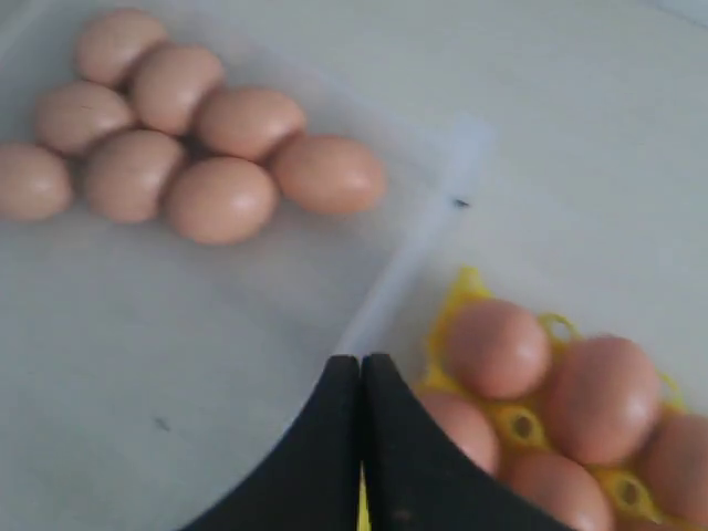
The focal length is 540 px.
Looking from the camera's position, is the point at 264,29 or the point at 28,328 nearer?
the point at 28,328

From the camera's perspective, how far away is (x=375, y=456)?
91 millimetres

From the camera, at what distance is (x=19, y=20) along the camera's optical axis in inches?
14.24

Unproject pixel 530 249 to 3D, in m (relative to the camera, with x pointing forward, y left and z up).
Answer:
(0.315, -0.103, -0.002)

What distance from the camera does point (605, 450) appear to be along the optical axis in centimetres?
22.7

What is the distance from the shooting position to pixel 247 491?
0.228 ft

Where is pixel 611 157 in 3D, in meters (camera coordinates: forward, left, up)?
(0.332, -0.157, 0.053)

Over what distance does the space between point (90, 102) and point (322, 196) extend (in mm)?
134

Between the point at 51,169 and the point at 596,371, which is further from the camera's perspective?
the point at 51,169

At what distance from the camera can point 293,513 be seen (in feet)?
0.209

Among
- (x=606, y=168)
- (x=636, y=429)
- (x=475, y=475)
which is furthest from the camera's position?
(x=606, y=168)

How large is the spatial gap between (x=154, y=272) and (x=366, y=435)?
23.4cm

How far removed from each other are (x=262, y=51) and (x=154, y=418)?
0.758 feet

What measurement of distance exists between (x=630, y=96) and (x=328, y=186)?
0.689 ft

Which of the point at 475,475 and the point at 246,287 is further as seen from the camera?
the point at 246,287

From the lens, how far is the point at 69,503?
27.7 centimetres

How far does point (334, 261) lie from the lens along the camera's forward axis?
31.2 centimetres

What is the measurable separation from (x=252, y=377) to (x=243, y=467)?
0.146 feet

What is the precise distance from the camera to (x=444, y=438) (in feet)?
0.273

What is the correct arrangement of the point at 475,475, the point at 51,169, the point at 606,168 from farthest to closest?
the point at 606,168 > the point at 51,169 > the point at 475,475

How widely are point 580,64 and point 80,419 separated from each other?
36.1 centimetres

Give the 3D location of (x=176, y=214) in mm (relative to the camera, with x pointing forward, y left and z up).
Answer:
(276, 89, 16)

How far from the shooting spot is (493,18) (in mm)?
364
